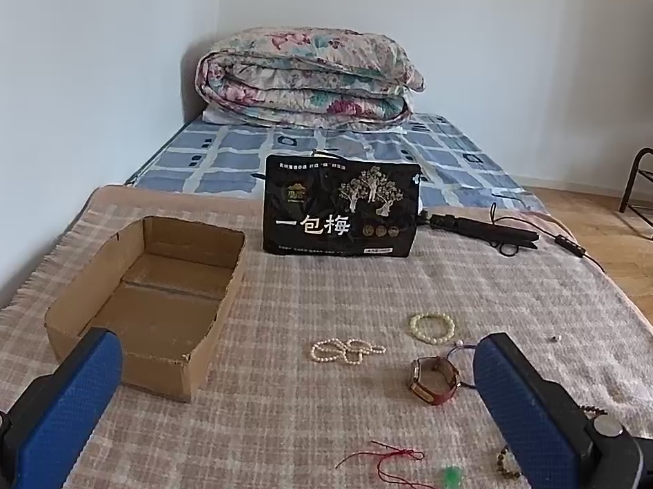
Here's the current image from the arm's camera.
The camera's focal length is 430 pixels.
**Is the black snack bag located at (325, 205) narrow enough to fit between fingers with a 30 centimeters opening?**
yes

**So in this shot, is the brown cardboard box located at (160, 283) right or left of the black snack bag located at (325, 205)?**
left

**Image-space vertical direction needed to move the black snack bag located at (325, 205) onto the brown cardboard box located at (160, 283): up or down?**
down

